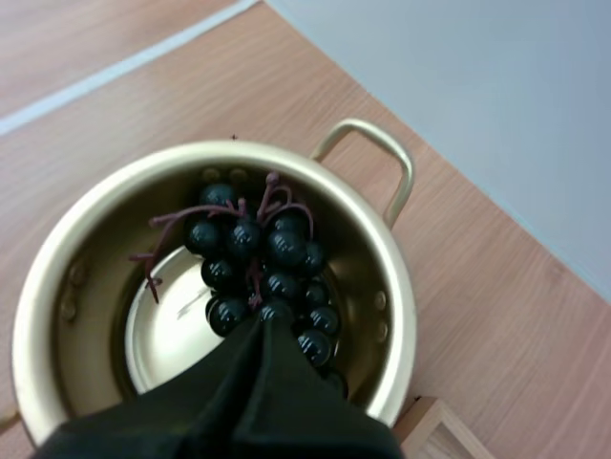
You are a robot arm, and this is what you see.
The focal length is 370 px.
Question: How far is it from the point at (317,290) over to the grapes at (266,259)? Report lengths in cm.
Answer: 2.7 centimeters

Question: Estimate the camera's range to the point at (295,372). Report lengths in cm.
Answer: 7.8 centimeters

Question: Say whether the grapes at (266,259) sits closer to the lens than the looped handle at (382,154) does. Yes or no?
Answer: yes

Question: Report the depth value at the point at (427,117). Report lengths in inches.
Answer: 11.5 inches

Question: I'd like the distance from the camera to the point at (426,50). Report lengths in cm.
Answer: 32.0 centimeters

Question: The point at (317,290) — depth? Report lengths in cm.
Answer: 16.9 centimeters

